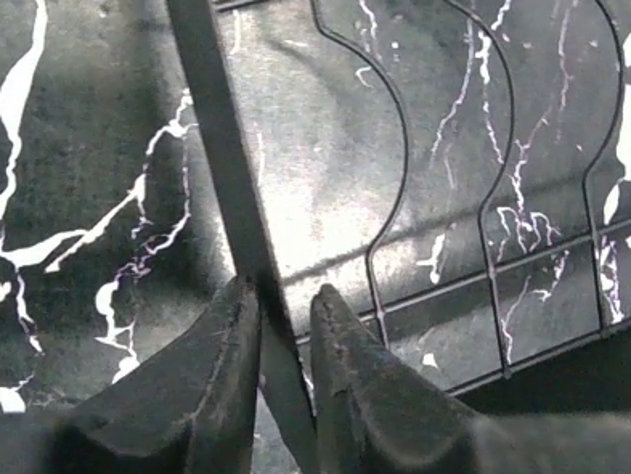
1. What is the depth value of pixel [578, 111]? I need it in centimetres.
22.8
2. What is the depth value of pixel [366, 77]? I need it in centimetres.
20.2
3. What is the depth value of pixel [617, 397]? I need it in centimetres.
22.7
